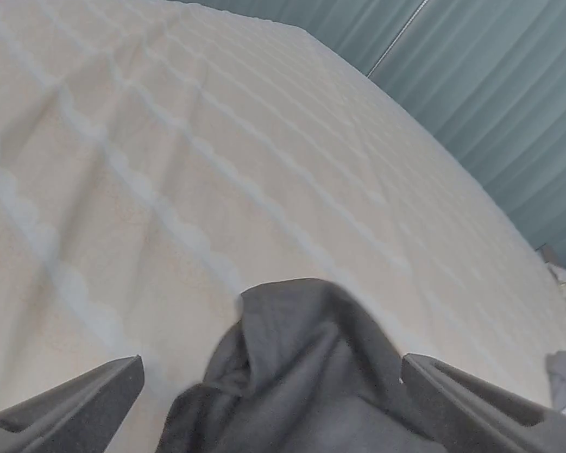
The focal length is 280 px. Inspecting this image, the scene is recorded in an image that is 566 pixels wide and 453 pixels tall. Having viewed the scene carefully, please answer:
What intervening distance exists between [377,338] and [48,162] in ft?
0.83

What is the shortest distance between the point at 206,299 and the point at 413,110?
4.538 ft

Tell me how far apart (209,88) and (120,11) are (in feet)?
0.77

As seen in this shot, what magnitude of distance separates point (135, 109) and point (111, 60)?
0.09 metres

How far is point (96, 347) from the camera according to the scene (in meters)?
0.11

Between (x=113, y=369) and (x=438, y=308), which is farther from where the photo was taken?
(x=438, y=308)

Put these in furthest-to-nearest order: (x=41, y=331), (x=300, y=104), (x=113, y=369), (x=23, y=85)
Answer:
1. (x=300, y=104)
2. (x=23, y=85)
3. (x=41, y=331)
4. (x=113, y=369)

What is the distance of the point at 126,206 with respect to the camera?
16.1 cm

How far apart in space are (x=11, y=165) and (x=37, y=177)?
21 millimetres

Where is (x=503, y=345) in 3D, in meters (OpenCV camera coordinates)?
(0.315, 0.169, 0.324)

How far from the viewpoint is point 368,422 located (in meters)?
0.15

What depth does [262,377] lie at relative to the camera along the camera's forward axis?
0.14 m

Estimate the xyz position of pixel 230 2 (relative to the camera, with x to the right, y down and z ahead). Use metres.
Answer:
(-0.276, -1.234, 1.278)

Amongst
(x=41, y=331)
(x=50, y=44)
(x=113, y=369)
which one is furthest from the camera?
(x=50, y=44)

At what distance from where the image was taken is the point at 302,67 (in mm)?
570

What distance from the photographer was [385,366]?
0.18m

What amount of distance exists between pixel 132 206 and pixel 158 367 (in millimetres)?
99

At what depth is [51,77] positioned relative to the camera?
7.20 inches

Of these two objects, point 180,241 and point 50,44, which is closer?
point 180,241

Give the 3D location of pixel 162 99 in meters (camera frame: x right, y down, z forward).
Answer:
(-0.115, -0.122, 0.243)

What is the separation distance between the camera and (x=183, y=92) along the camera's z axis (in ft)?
0.88

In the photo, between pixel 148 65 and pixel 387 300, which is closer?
pixel 387 300

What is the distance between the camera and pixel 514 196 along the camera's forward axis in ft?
3.85
